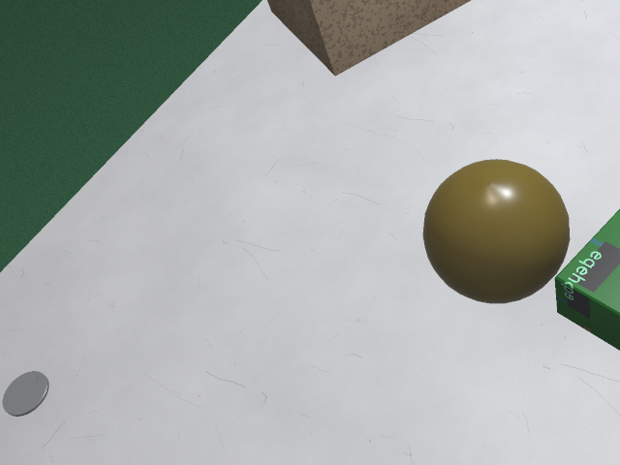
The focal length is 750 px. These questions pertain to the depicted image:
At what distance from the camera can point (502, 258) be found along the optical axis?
0.32m

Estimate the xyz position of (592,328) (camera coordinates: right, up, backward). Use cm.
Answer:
(12.6, -4.3, -33.1)

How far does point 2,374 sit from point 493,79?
1.098ft

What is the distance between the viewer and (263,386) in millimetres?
369

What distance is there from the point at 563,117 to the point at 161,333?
256mm

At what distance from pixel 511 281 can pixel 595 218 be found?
84 mm

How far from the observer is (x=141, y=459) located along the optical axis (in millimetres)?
363

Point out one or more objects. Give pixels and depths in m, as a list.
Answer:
- ball (496, 231): 0.313 m
- coin (25, 393): 0.407 m

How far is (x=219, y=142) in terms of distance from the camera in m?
0.50

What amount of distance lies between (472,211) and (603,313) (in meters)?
0.07

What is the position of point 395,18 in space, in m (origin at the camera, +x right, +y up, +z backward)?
(0.057, 0.143, -0.501)

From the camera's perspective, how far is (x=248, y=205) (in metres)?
0.45

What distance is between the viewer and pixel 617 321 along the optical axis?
0.31 m

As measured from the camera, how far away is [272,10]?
575mm

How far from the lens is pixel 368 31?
498 millimetres
